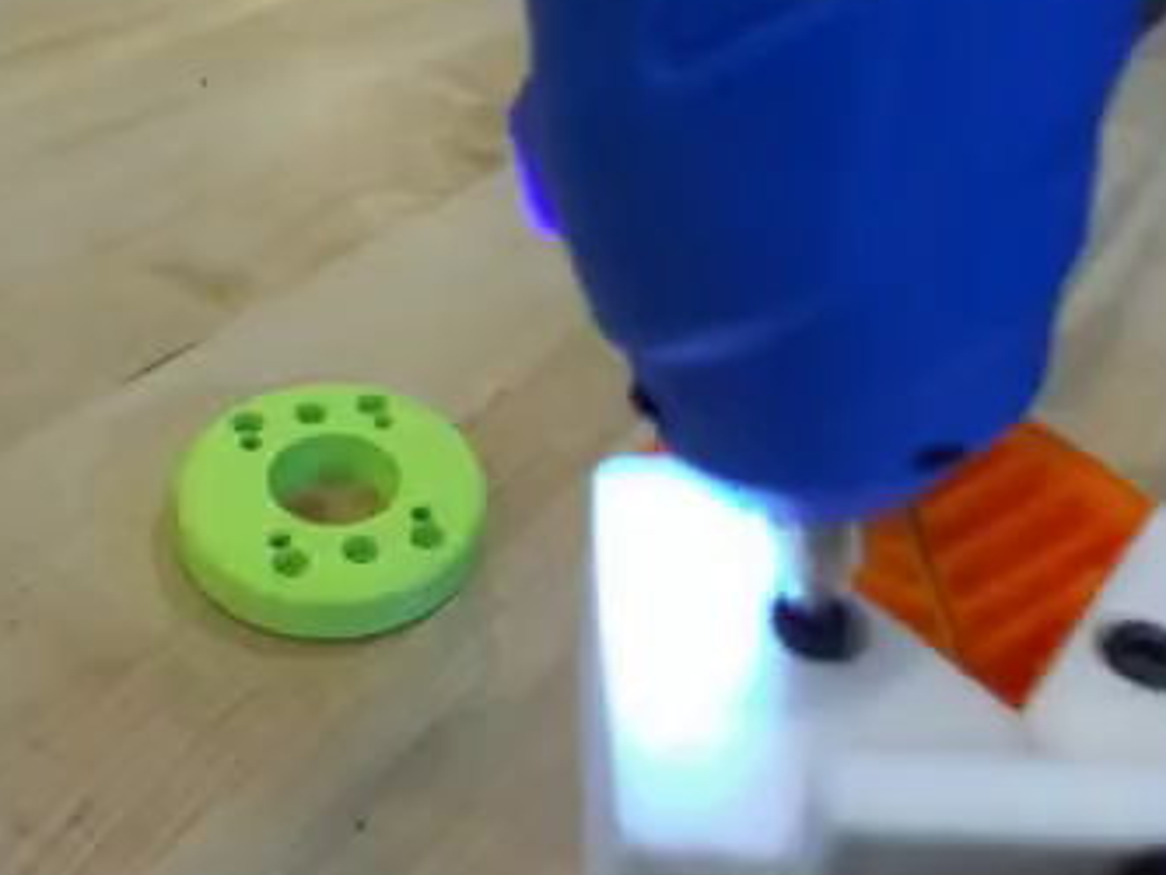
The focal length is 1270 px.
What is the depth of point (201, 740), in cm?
31.9
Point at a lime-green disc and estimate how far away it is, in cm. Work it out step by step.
Pixel: (327, 509)
Edges: (176, 512), (484, 512)
Size in pixels = 484 - 176 = 308 px
Real size ≈ 8.6 cm
Depth = focal length × real size / size in pixels = 1270 × 8.6 / 308 = 35.5 cm
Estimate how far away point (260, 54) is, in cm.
62.4
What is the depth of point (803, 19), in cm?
10.5
